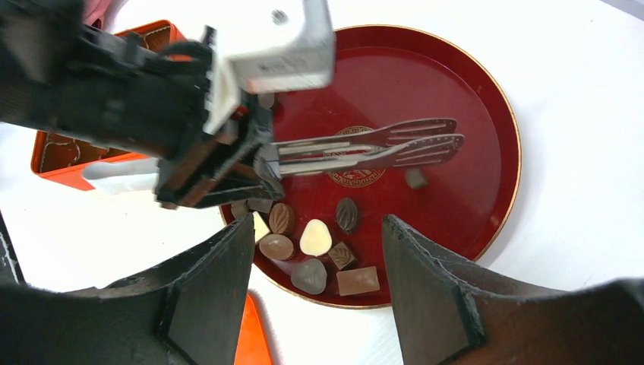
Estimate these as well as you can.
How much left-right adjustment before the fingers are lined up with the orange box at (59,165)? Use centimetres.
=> left 32
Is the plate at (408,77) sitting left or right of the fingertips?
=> right
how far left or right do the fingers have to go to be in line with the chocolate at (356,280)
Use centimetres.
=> right 3
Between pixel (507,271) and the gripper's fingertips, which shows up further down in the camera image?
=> pixel (507,271)
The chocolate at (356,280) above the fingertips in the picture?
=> no
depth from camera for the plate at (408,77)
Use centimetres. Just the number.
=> 36
